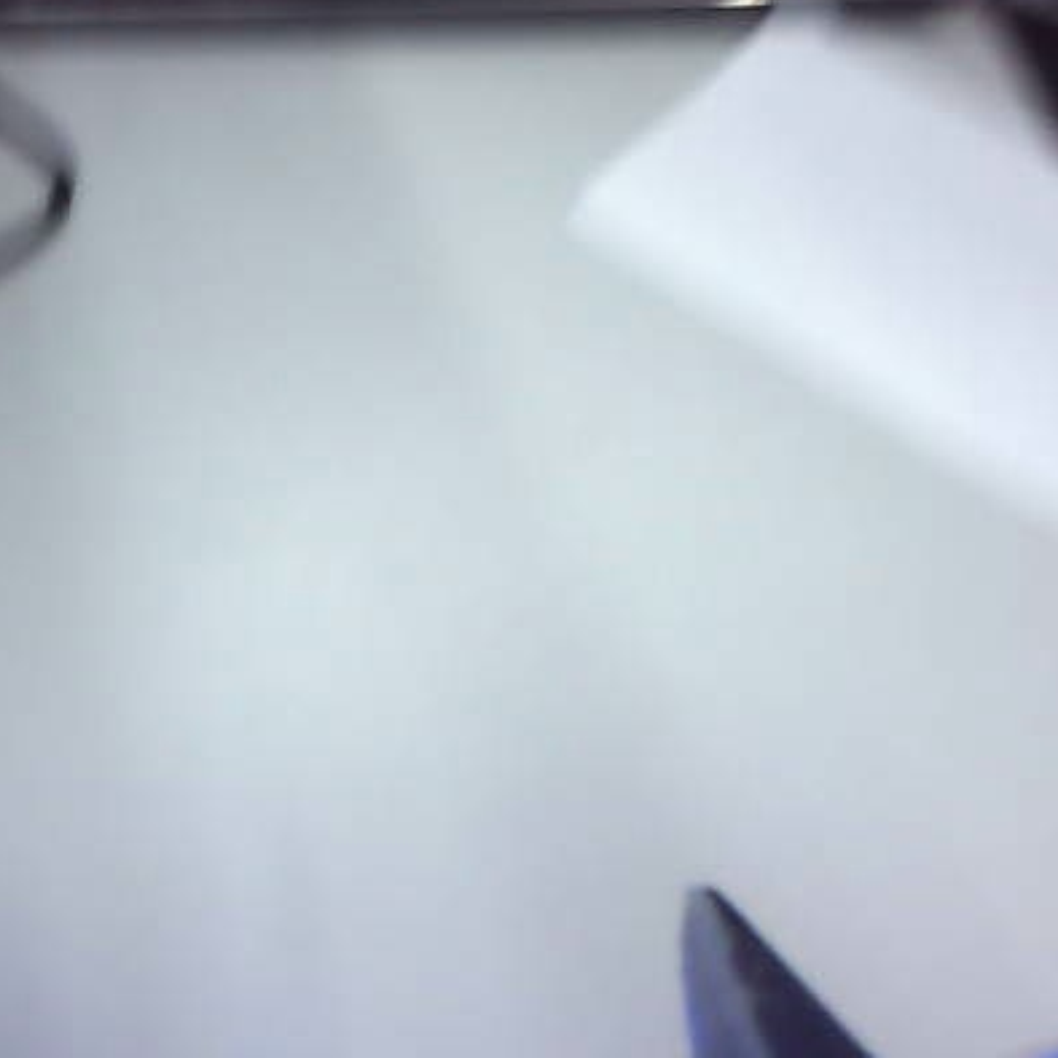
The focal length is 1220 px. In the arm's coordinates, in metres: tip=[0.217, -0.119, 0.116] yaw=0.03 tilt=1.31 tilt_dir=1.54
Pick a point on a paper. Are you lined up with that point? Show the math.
Paper: pixel (938, 294)
Spot straight below the gripper: below the image
Gap right in the image ~ 0.203 m
Gap up in the image ~ 0.262 m
Image right, in the arm's axes = (cos(yaw), sin(yaw)) = (cos(0.03), sin(0.03)) = (1.000, 0.030)
Image up, in the arm's axes = (-sin(yaw), cos(yaw)) = (-0.030, 1.000)
Move = gap right * image right + gap up * image up = 0.203 * (1.000, 0.030) + 0.262 * (-0.030, 1.000) = (0.195, 0.268) m
New position = tip + move = (0.217, -0.119) + (0.195, 0.268) = (0.412, 0.149) m
Length of the move = sqrt(0.195**2 + 0.268**2) = 0.331 m
Lined up (within 0.02 m)? 0.331 >= 0.02, so no
